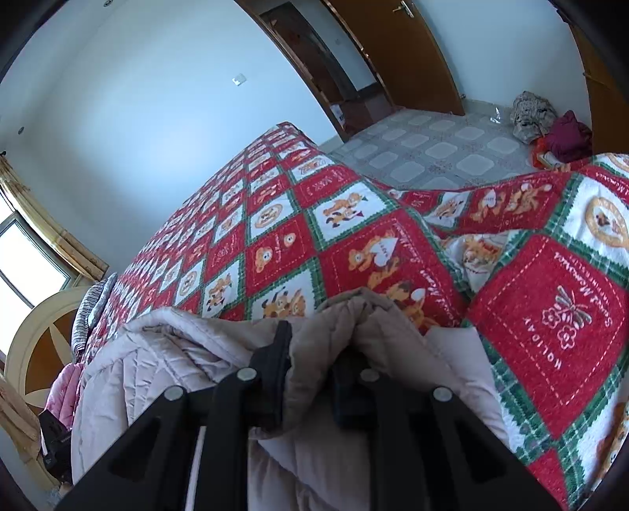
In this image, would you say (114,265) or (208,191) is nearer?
(208,191)

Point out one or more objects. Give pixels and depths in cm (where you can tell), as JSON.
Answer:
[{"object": "tiled floor", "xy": [425, 153], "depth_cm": 120.8}, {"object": "striped pillow", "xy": [89, 310]}, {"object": "rounded headboard", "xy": [35, 334]}]

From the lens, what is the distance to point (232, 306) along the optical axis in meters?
0.255

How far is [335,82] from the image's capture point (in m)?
2.666

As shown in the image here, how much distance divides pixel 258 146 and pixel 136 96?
5.260 feet

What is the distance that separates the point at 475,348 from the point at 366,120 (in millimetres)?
2565

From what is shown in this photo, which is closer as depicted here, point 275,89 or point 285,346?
point 285,346

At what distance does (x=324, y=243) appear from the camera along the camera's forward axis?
0.233 m

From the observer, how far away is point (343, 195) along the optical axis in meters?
0.269

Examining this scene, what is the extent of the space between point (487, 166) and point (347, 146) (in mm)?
1251

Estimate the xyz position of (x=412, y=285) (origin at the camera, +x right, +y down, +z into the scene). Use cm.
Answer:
(7.1, 1.1, 15.2)

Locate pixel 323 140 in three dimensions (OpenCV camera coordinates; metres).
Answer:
(0.145, -1.107, 1.876)

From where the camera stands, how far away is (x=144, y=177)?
1642 mm

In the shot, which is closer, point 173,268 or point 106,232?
point 173,268

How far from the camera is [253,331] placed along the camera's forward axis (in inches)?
5.86

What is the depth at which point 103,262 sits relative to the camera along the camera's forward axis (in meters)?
1.587

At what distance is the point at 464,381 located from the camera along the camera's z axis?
83mm

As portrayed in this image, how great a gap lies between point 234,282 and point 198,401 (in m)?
0.226
